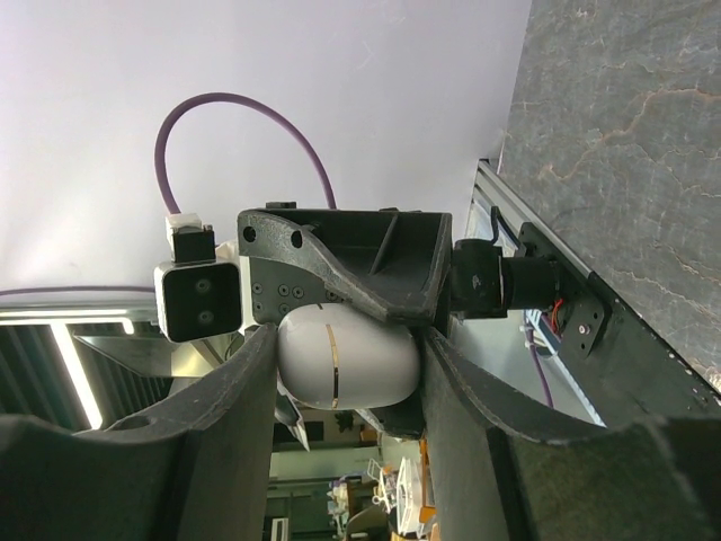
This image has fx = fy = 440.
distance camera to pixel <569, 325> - 485 millimeters
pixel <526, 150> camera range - 594 millimeters
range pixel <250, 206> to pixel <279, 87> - 207 millimeters
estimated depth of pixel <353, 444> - 4862 millimeters
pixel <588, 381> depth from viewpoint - 459 millimeters
